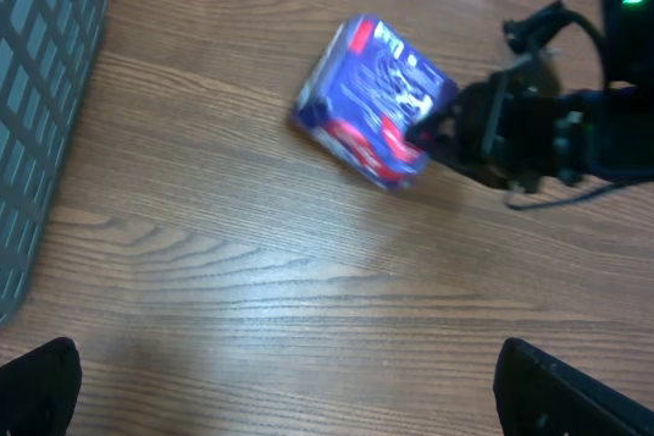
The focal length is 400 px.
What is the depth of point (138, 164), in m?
0.368
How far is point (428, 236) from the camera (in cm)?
40.2
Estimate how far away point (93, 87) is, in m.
0.378
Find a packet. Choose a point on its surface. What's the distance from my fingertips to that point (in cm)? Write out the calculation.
Where the fingertips would meet: pixel (277, 361), depth ≈ 9.5 cm
Packet: pixel (378, 84), depth ≈ 36.3 cm
Ahead = object depth − fingertip depth = 36.3 − 9.5 = 26.8 cm
Right of the fingertips ≈ 9.0 cm
Down from the fingertips ≈ -15.8 cm
Total distance = √(ahead² + right² + down²) = √(26.8² + 9.0² + (-15.8)²) = 32.4 cm
